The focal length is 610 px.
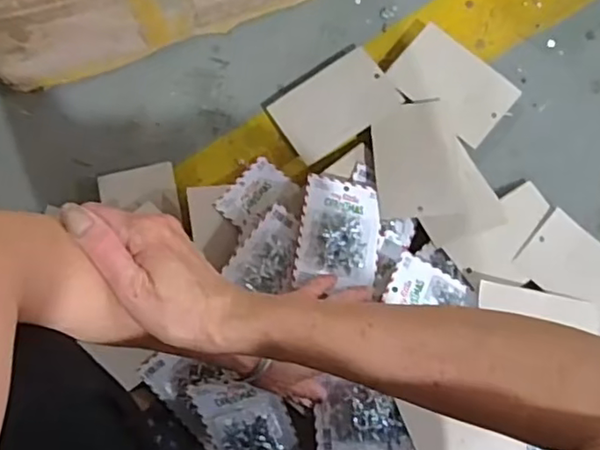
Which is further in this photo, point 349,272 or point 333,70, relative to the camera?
point 333,70

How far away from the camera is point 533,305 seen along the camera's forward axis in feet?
1.90

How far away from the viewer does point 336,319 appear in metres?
0.34

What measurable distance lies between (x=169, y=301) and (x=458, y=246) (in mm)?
374

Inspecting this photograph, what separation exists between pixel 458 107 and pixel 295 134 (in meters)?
0.18

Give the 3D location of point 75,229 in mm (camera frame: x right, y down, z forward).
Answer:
(-124, 3, 334)

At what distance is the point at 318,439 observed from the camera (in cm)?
55.7

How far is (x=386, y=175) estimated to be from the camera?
2.079ft

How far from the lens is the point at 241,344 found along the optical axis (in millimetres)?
338

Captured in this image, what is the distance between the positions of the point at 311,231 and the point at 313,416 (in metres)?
0.17

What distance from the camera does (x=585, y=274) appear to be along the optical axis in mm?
608

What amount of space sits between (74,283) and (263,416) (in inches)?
11.56

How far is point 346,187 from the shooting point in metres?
0.62

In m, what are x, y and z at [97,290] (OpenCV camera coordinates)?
(-0.112, 0.036, 0.332)

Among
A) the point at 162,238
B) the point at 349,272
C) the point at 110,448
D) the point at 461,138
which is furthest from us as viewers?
the point at 461,138

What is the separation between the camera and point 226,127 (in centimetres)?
68.6

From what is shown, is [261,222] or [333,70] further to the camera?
[333,70]

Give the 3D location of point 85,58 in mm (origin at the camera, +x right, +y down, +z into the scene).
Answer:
(-228, -177, 643)

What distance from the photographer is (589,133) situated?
2.173 ft

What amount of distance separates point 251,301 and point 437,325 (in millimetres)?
107

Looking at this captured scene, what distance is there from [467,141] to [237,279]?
0.936ft

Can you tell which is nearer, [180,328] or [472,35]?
[180,328]

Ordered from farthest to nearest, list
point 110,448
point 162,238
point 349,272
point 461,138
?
point 461,138, point 349,272, point 162,238, point 110,448
